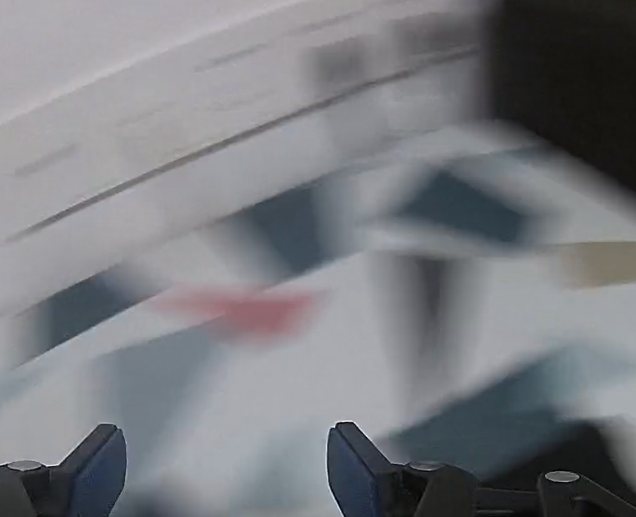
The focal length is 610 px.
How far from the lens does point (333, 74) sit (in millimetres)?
531

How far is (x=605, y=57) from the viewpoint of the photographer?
0.440 m

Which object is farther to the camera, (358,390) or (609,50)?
(609,50)

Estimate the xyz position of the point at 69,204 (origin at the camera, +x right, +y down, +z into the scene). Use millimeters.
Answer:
(-203, -46, 484)

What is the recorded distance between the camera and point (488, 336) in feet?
1.169

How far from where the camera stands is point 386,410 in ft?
1.080

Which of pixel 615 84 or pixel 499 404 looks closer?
pixel 499 404

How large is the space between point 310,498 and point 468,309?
154mm

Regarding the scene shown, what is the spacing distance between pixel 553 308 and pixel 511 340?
39mm

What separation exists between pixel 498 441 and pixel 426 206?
220mm

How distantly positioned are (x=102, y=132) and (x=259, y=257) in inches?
6.33

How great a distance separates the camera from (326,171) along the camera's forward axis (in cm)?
55.3

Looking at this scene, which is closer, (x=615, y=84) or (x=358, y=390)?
(x=358, y=390)

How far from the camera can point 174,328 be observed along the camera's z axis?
16.53 inches

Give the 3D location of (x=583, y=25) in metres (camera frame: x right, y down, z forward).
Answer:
(0.219, -0.187, 0.449)

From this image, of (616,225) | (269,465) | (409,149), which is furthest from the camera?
(409,149)

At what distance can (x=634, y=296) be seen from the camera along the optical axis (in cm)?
35.4

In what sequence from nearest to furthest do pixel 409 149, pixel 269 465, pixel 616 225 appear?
pixel 269 465 → pixel 616 225 → pixel 409 149

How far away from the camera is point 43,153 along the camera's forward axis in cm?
45.4

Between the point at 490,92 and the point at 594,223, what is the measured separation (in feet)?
0.732

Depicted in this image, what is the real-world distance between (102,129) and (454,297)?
29.6 cm

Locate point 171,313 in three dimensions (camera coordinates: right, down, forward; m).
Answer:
(-0.104, 0.039, 0.434)

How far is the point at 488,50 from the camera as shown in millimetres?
581
